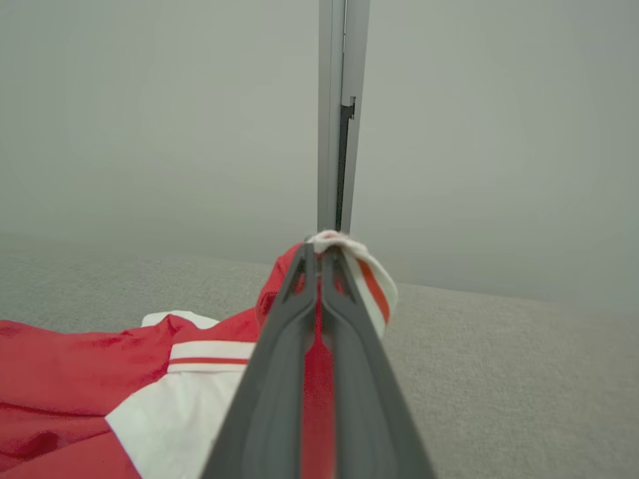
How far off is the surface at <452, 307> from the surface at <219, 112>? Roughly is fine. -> 19 inches
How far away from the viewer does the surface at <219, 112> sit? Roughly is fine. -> 22 inches
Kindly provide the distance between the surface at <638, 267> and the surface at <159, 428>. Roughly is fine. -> 29 inches
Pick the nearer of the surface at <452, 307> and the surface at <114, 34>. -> The surface at <452, 307>
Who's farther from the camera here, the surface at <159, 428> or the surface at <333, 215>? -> The surface at <333, 215>
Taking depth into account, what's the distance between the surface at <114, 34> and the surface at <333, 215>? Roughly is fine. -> 19 inches
